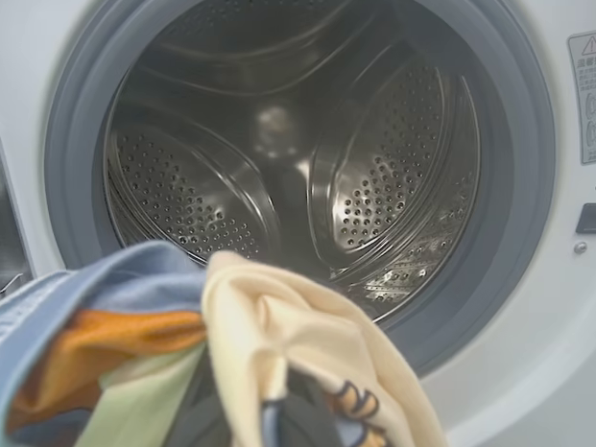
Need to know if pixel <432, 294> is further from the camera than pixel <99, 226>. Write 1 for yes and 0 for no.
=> 1
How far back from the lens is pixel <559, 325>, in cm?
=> 36.9
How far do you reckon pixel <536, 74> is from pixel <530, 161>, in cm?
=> 5.4
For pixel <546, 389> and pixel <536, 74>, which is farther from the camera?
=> pixel <546, 389>
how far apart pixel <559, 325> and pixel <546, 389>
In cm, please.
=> 5.2
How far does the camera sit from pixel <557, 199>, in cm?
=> 33.1
